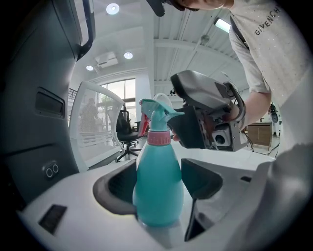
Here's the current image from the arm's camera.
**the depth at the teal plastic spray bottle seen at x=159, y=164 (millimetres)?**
94

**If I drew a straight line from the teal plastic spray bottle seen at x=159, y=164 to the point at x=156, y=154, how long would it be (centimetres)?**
1.4

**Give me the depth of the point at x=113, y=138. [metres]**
0.643

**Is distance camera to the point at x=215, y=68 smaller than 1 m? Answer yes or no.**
no

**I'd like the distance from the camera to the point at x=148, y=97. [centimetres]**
461.0

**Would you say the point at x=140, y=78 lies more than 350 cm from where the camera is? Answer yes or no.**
yes

